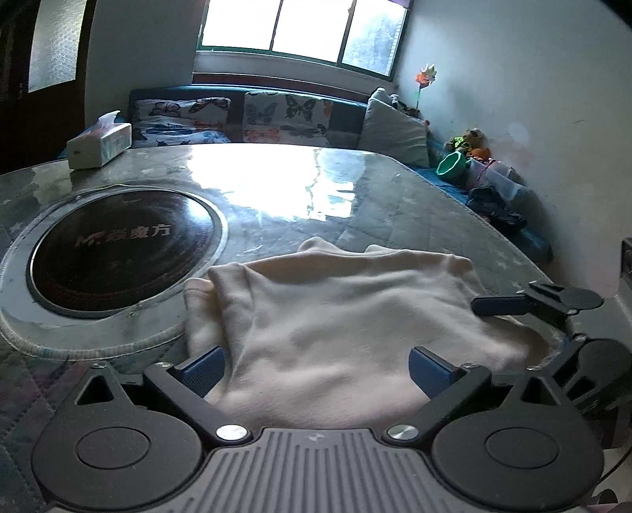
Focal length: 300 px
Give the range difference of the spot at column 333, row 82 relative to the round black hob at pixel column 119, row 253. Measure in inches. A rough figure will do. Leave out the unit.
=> 85
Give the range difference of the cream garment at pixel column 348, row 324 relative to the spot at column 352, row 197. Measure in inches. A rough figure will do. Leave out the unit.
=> -10
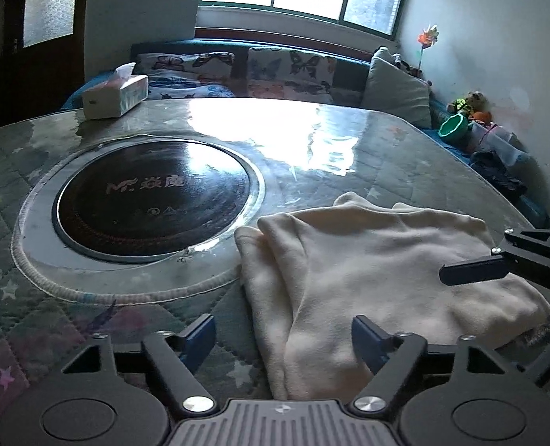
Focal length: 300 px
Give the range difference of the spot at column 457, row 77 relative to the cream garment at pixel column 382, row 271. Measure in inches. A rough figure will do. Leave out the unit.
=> 69
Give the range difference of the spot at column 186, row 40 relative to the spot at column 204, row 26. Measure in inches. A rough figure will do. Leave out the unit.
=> -16
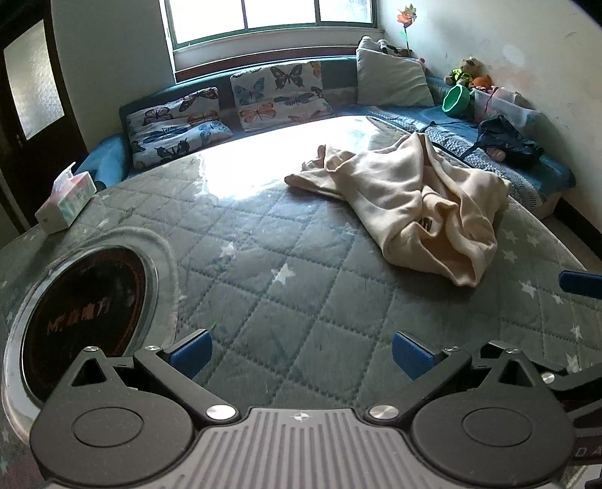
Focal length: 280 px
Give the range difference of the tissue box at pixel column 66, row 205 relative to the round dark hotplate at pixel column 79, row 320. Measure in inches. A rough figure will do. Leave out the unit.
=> 5
